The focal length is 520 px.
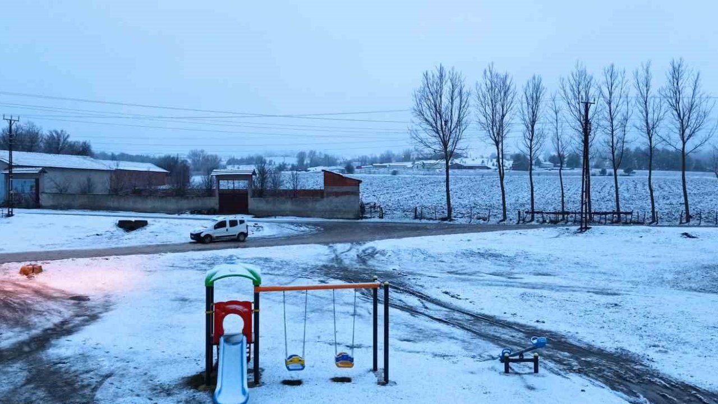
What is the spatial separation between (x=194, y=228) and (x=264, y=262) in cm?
1537

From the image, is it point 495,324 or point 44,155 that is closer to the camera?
point 495,324

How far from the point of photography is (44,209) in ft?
155

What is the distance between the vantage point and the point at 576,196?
65.6m

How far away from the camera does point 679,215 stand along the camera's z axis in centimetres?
4844

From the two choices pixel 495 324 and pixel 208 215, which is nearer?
pixel 495 324

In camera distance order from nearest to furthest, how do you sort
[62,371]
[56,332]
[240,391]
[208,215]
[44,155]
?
[240,391], [62,371], [56,332], [208,215], [44,155]

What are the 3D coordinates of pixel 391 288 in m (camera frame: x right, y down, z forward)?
(1.09, 2.88, 17.34)

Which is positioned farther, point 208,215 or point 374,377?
point 208,215

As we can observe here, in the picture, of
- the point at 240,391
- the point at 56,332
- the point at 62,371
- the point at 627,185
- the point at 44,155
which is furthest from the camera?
the point at 627,185

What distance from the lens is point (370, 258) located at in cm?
2477

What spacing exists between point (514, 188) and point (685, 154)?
28.7 meters

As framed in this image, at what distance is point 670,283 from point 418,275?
911 centimetres

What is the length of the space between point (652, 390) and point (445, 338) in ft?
13.6

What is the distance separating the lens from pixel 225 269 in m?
8.57

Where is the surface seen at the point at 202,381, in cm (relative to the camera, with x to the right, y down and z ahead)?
(-251, 288, 836)

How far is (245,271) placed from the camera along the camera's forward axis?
8477 mm

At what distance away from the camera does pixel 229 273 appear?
27.5 ft

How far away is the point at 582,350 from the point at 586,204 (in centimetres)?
2603

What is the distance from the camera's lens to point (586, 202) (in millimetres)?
34750

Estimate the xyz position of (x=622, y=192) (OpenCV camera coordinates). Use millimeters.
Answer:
(34399, -1279, 67938)

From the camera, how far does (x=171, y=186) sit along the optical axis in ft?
209

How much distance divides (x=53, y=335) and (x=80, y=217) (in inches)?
1196
